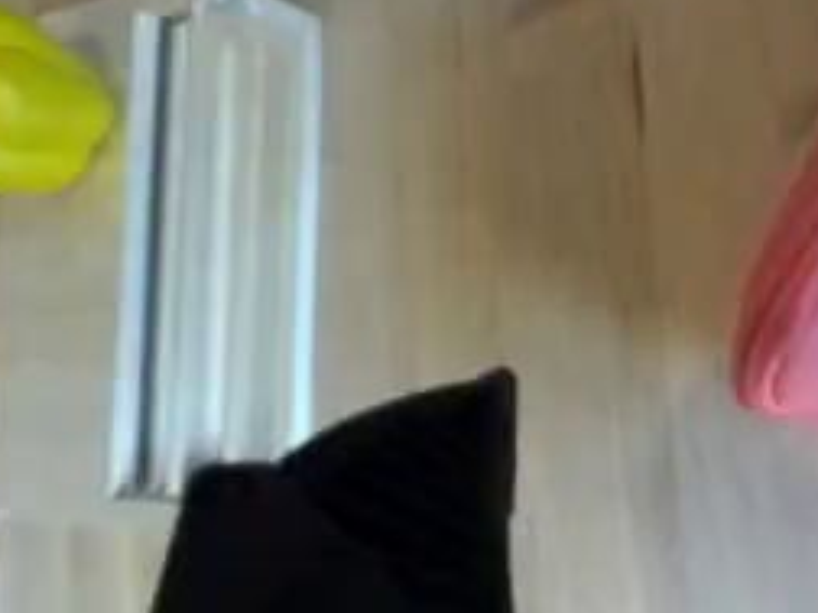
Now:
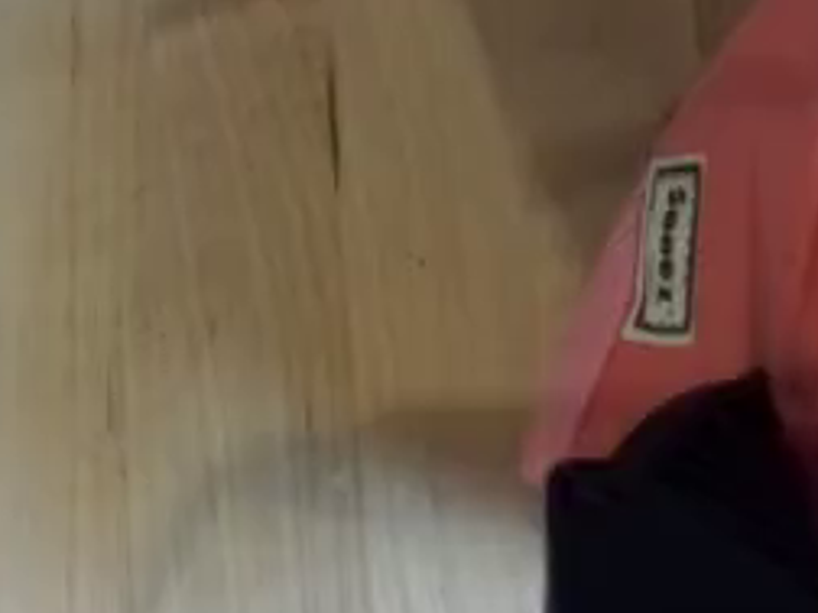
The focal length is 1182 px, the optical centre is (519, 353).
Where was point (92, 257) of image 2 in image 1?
[475, 205]
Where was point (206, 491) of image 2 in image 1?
[557, 371]
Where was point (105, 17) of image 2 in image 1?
[475, 26]
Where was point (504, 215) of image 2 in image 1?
[768, 150]
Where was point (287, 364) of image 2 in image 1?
[610, 276]
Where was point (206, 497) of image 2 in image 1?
[558, 375]
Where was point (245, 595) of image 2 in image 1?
[586, 444]
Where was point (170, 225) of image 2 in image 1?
[526, 177]
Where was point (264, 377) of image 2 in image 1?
[594, 287]
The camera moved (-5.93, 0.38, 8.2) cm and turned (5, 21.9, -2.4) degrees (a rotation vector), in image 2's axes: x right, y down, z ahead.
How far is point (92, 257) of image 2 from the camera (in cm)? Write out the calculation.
Match in image 1: (475, 205)
Lens distortion: small
Corrected for the turn = (475, 205) rotated by (-5, -21.9, 2.4) degrees = (-1, 289)
Disparity in x = -1 - 92 = -93 px
Pixels from centre = -1 - 519 = -520 px
Depth = (focal length · move right - pixels from centre · move ahead) / disparity = (1182 · (-5.93) - (-520) · 8.2) / (-93) = (-7009.26 - (-4264)) / (-93) = -2745.26 / (-93) = 29.5 cm
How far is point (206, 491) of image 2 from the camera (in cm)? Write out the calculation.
Match in image 1: (557, 371)
Lens distortion: small
Corrected for the turn = (557, 371) rotated by (-5, -21.9, 2.4) degrees = (83, 472)
Disparity in x = 83 - 206 = -123 px
Pixels from centre = 83 - 519 = -436 px
Depth = (focal length · move right - pixels from centre · move ahead) / disparity = (1182 · (-5.93) - (-436) · 8.2) / (-123) = (-7009.26 - (-3575.2)) / (-123) = -3434.06 / (-123) = 27.9 cm
